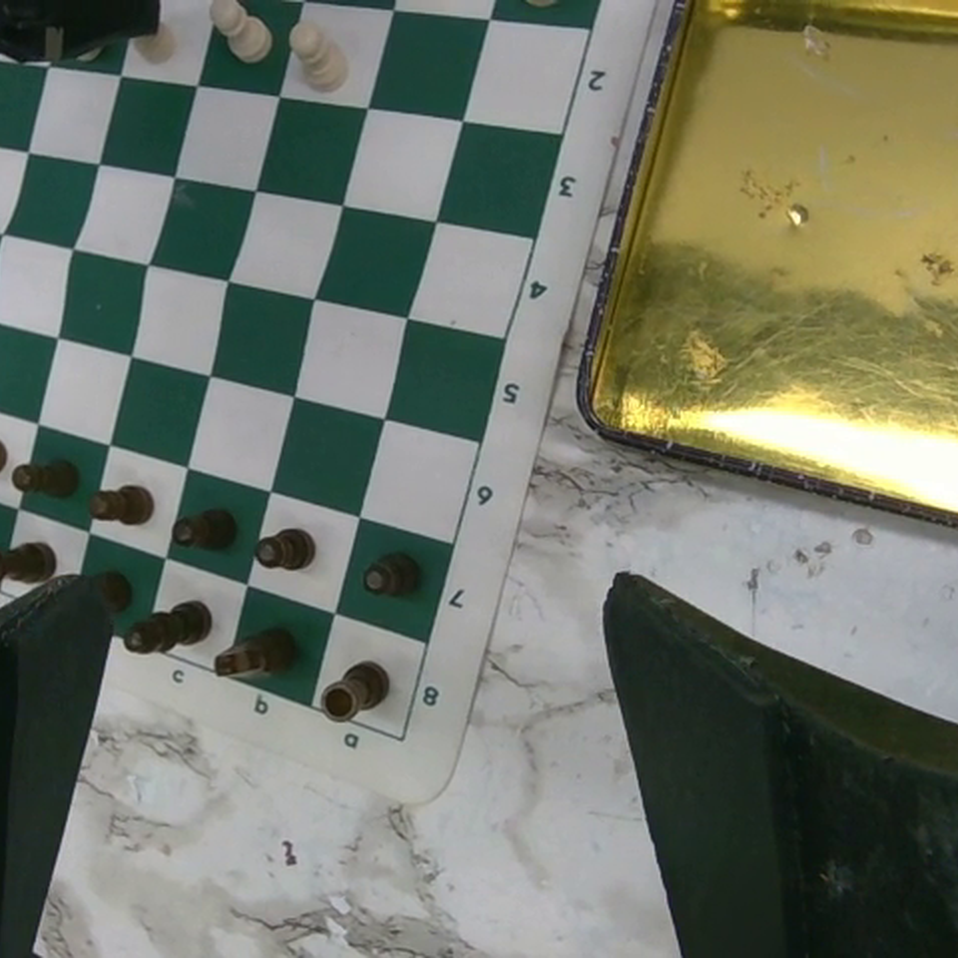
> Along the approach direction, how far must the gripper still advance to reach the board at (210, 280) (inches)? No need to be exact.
8 inches
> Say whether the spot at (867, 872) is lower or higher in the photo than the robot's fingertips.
lower
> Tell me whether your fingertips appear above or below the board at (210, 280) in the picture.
below
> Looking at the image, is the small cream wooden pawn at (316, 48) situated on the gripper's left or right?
left
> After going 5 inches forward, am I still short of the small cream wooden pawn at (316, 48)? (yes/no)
yes
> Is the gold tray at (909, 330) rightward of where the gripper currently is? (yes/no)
yes
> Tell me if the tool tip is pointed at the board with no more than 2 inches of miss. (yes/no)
no
